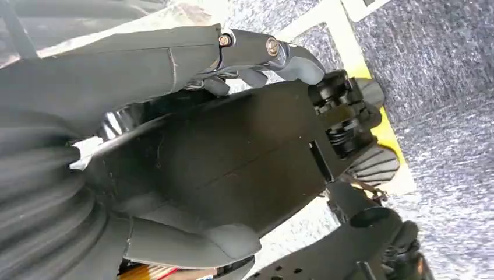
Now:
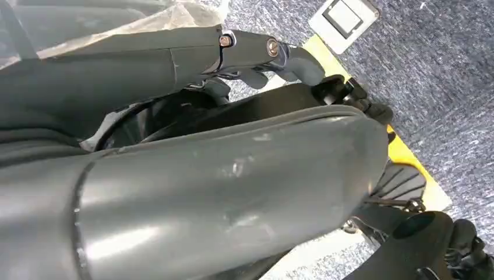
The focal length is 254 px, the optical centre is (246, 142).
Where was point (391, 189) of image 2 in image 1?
[367, 167]
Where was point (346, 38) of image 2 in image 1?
[367, 5]
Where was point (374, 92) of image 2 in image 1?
[378, 71]
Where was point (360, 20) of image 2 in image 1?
out of view
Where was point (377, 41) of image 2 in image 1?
[398, 17]
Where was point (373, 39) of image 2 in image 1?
[394, 14]
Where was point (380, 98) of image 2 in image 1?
[382, 78]
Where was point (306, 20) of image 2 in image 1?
out of view
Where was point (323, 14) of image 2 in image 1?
out of view
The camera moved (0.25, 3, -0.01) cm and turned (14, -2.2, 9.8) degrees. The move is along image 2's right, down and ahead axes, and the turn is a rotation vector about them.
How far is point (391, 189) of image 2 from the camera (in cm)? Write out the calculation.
Match in image 1: (367, 167)
Lens distortion: small
Without the rotation = (367, 167) rotated by (-14, 2.2, -9.8) degrees = (393, 209)
Shift in y = 209 − 189 = 20 px
Pixels from centre = 209 − 142 = 67 px
Depth = (focal length × move down − pixels from centre × move ahead) / shift = (254 × 3 − 67 × (-0.01)) / 20 = (762 − (-0.67)) / 20 = 762.67 / 20 = 38.1 cm
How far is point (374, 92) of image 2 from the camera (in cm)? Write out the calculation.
Match in image 1: (378, 71)
Lens distortion: small
Without the rotation = (378, 71) rotated by (-14, 2.2, -9.8) degrees = (375, 112)
Shift in y = 112 − 92 = 20 px
Pixels from centre = 112 − 142 = -30 px
Depth = (focal length × move down − pixels from centre × move ahead) / shift = (254 × 3 − (-30) × (-0.01)) / 20 = (762 − 0.3) / 20 = 761.7 / 20 = 38.1 cm
